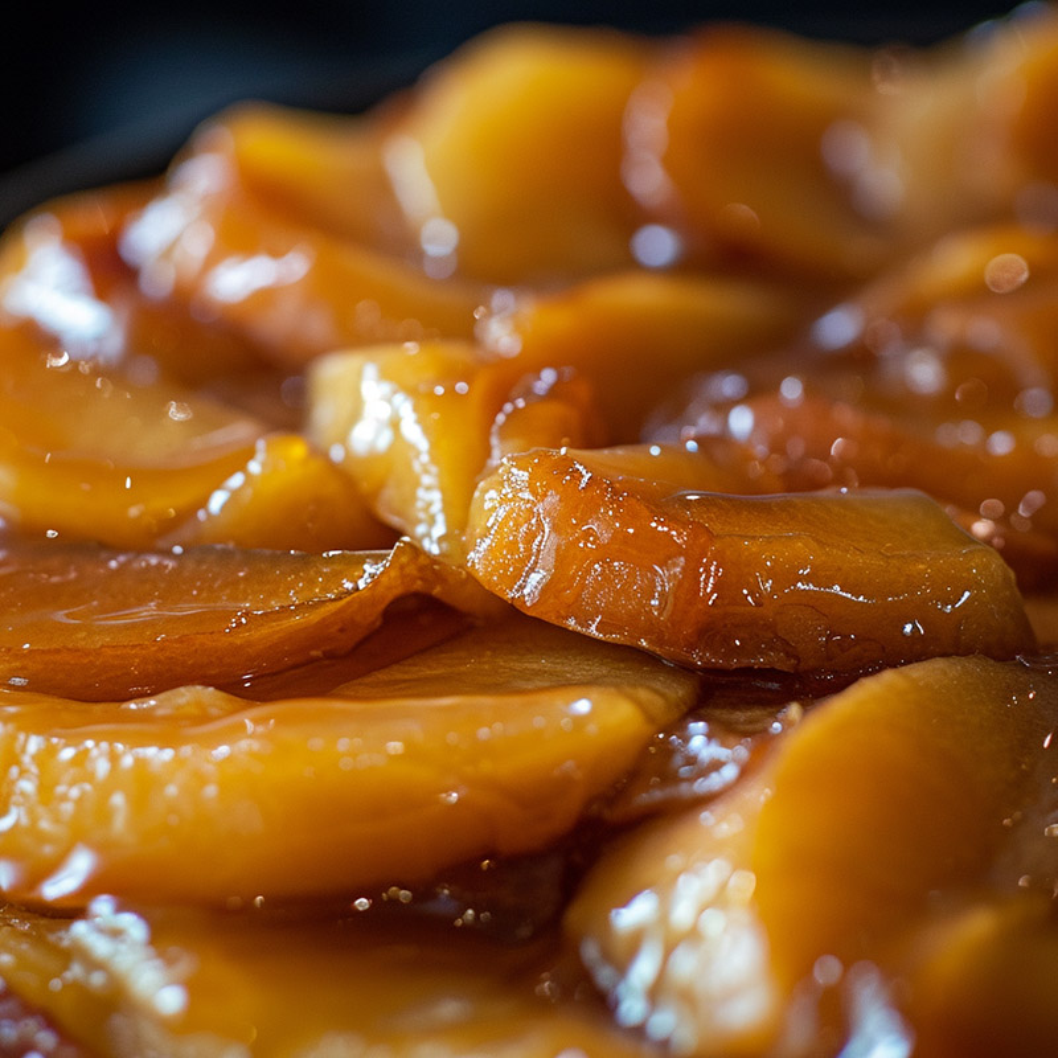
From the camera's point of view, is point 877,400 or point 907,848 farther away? point 877,400
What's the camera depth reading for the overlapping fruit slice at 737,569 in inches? around 6.5 in
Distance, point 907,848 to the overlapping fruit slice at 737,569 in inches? around 1.1 in
